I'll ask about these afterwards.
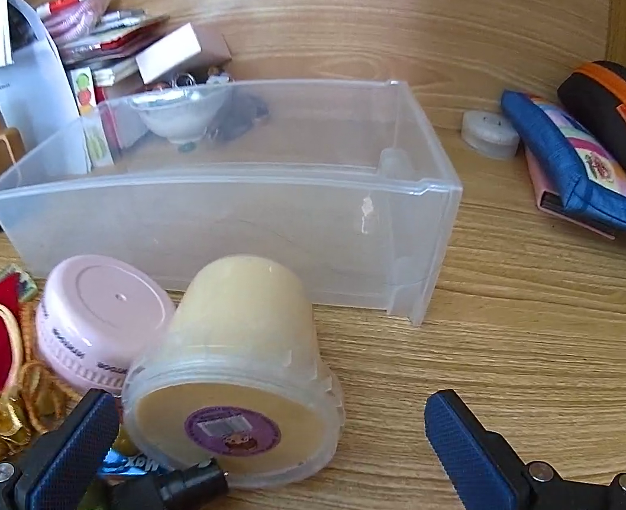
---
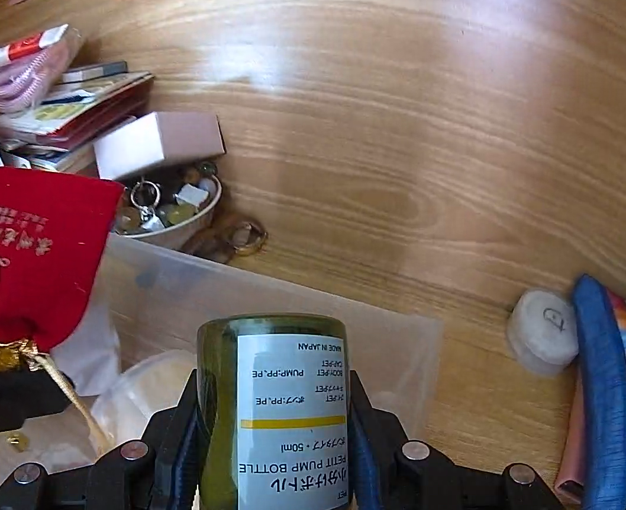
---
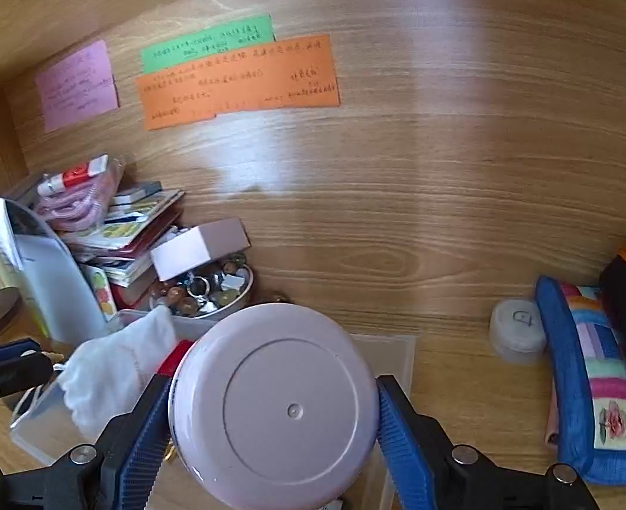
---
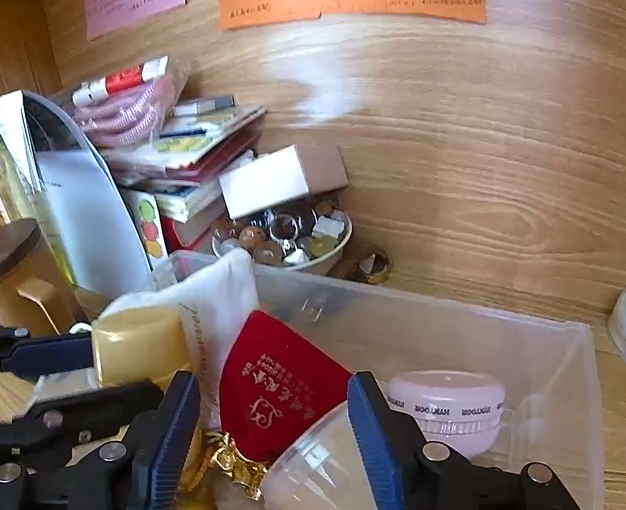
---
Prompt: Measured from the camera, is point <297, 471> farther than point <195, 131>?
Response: No.

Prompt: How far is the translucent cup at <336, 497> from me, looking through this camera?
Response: The translucent cup at <336, 497> sits about 0.114 m away.

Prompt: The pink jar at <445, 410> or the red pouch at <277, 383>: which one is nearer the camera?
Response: The pink jar, by the look of it.

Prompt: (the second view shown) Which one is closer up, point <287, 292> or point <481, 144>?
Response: Point <287, 292> is the nearer one.

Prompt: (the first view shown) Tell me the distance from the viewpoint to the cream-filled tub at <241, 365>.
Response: Estimated at 0.085 m.

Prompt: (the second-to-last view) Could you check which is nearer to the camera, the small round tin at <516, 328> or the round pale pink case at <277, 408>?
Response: The closer one is the round pale pink case.

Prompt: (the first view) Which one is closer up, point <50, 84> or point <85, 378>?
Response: Going with point <85, 378>.

